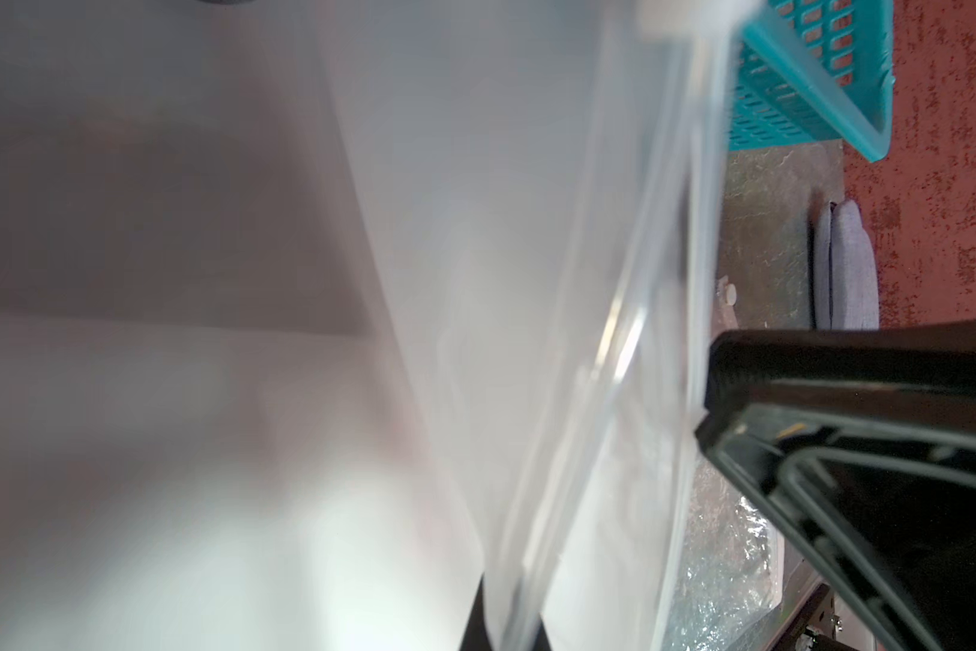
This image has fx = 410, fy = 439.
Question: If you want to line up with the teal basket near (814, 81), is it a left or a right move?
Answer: right

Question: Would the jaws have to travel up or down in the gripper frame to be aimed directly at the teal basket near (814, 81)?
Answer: up

